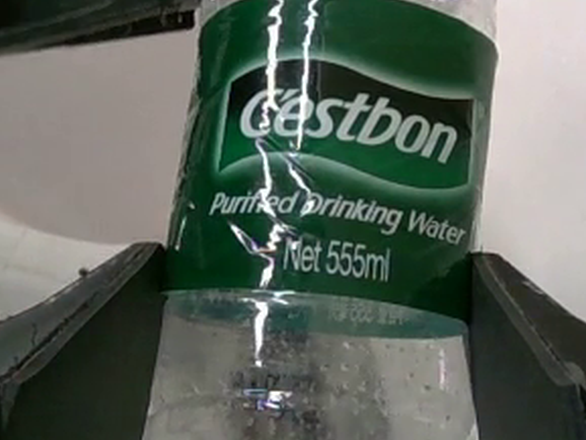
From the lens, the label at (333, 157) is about 13.7 cm away.
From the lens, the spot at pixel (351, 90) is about 13.9 cm away.
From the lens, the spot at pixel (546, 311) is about 10.8 cm away.
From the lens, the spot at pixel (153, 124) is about 85.4 cm away.
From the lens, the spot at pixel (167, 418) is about 14.5 cm away.
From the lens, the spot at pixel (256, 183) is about 14.0 cm away.
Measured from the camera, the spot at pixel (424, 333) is 13.9 cm away.
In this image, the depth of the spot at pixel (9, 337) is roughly 10.2 cm.
